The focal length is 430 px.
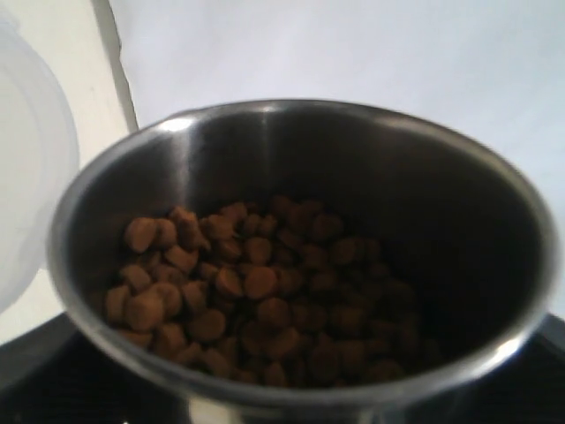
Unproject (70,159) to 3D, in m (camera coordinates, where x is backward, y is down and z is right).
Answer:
(-0.338, -0.027, -0.163)

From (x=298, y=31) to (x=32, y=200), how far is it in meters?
0.230

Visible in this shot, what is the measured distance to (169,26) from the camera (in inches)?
14.77

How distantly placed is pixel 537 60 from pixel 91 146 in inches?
13.36

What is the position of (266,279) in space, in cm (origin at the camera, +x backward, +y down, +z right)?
(-10.1, 2.0, -0.4)

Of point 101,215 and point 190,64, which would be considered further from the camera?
point 190,64

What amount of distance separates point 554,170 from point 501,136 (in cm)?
4.3

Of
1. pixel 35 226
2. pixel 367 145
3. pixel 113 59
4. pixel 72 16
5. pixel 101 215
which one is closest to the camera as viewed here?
pixel 101 215

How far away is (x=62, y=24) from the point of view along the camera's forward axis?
350 mm

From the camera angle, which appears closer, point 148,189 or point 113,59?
point 148,189

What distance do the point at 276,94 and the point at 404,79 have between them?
0.332ft

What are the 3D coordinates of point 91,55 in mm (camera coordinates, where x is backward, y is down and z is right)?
(-377, -120, -163)

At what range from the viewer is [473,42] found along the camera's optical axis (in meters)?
0.305

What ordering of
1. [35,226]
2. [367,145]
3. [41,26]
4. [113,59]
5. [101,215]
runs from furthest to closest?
1. [113,59]
2. [41,26]
3. [35,226]
4. [367,145]
5. [101,215]

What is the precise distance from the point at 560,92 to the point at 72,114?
1.170ft

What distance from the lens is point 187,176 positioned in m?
0.116

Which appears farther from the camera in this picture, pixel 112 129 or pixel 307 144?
pixel 112 129

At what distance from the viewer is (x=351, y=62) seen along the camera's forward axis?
13.15 inches

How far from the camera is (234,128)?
117mm

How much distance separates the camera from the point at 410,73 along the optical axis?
323mm

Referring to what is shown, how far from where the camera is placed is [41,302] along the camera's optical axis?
0.978ft

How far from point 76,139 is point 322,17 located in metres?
0.214

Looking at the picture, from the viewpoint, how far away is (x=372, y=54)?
1.077 feet
